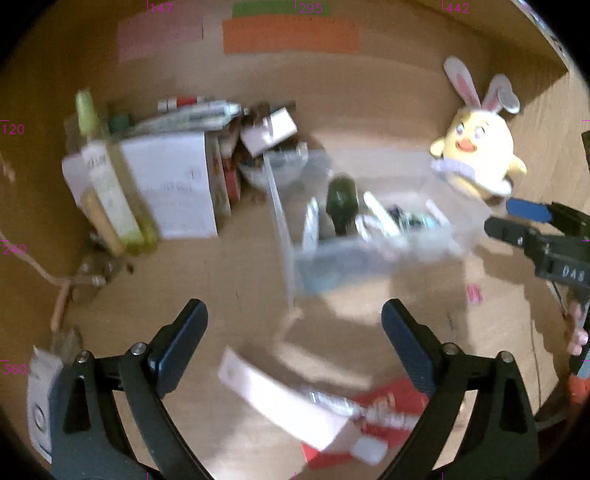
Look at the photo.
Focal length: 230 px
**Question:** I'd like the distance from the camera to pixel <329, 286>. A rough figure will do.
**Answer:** ~8 inches

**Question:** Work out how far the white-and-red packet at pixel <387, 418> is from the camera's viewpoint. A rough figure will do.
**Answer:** ~4 inches

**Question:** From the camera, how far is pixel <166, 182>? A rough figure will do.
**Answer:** ~9 inches

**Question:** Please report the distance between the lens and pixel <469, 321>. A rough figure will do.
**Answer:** ~7 inches

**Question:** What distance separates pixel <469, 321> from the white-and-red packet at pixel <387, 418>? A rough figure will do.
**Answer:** ~6 inches

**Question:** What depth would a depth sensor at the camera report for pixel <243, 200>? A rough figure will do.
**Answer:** ~13 inches

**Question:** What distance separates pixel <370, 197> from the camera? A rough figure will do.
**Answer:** ~11 inches

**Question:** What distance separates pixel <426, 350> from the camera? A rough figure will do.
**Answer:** ~3 inches

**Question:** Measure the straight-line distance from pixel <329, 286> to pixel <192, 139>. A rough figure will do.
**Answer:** ~8 inches

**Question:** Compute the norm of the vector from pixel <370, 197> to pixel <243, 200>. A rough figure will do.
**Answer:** ~7 inches

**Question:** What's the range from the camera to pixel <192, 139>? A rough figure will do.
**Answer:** ~8 inches

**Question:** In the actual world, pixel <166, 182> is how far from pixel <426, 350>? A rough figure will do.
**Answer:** ~11 inches

